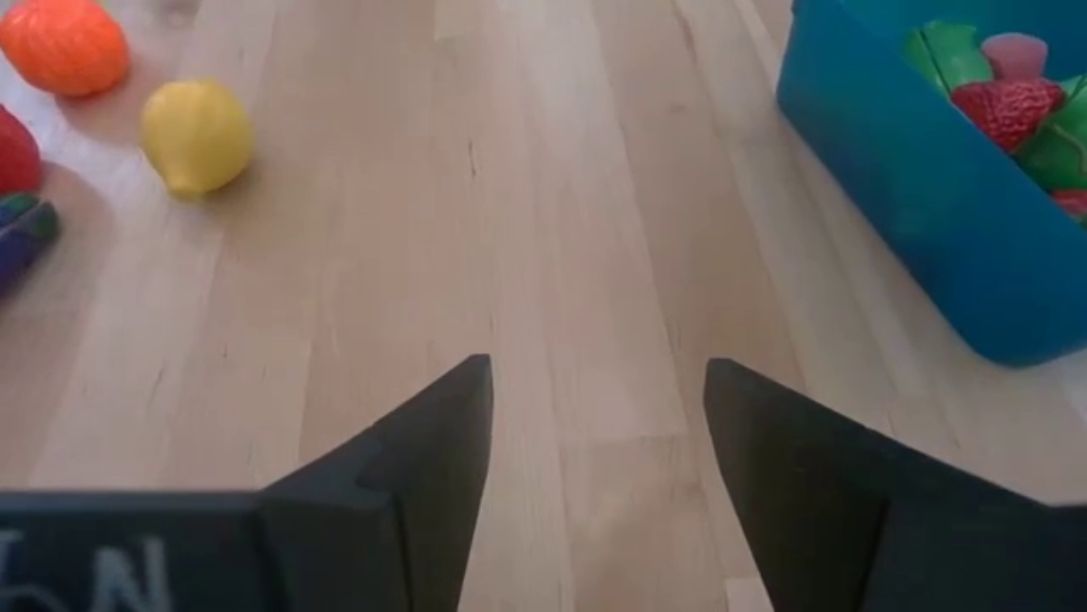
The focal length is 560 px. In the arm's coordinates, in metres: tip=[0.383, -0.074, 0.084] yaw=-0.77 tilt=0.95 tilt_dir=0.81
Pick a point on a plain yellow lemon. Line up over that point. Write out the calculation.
Plain yellow lemon: pixel (197, 128)
Spot straight below the gripper: (576, 512)
Error right in the image ≈ -0.158 m
Error up in the image ≈ 0.146 m
Image right, in the arm's axes = (cos(yaw), sin(yaw)) = (cos(-0.77), sin(-0.77)) = (0.718, -0.696)
Image up, in the arm's axes = (-sin(yaw), cos(yaw)) = (0.696, 0.718)
Move = error right × image right + error up × image up = -0.158 × (0.718, -0.696) + 0.146 × (0.696, 0.718) = (-0.012, 0.215) m
New position = tip + move = (0.383, -0.074) + (-0.012, 0.215) = (0.371, 0.141) m
Distance to move = √((-0.012)² + 0.215²) = 0.215 m
Lined up already (within 0.02 m)? 0.215 ≥ 0.02, so no
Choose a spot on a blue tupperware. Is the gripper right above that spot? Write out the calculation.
Blue tupperware: pixel (987, 243)
Spot straight below the gripper: (576, 512)
Error right in the image ≈ 0.145 m
Error up in the image ≈ 0.080 m
Image right, in the arm's axes = (cos(yaw), sin(yaw)) = (cos(-0.77), sin(-0.77)) = (0.718, -0.696)
Image up, in the arm's axes = (-sin(yaw), cos(yaw)) = (0.696, 0.718)
Move = error right × image right + error up × image up = 0.145 × (0.718, -0.696) + 0.080 × (0.696, 0.718) = (0.160, -0.043) m
New position = tip + move = (0.383, -0.074) + (0.160, -0.043) = (0.543, -0.117) m
Distance to move = √(0.160² + (-0.043)²) = 0.166 m
Lined up (within 0.02 m)? 0.166 ≥ 0.02, so no
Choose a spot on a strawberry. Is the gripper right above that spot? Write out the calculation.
Strawberry: pixel (1006, 107)
Spot straight below the gripper: (576, 512)
Error right in the image ≈ 0.169 m
Error up in the image ≈ 0.137 m
Image right, in the arm's axes = (cos(yaw), sin(yaw)) = (cos(-0.77), sin(-0.77)) = (0.718, -0.696)
Image up, in the arm's axes = (-sin(yaw), cos(yaw)) = (0.696, 0.718)
Move = error right × image right + error up × image up = 0.169 × (0.718, -0.696) + 0.137 × (0.696, 0.718) = (0.217, -0.019) m
New position = tip + move = (0.383, -0.074) + (0.217, -0.019) = (0.600, -0.093) m
Distance to move = √(0.217² + (-0.019)²) = 0.218 m
Lined up (within 0.02 m)? 0.218 ≥ 0.02, so no
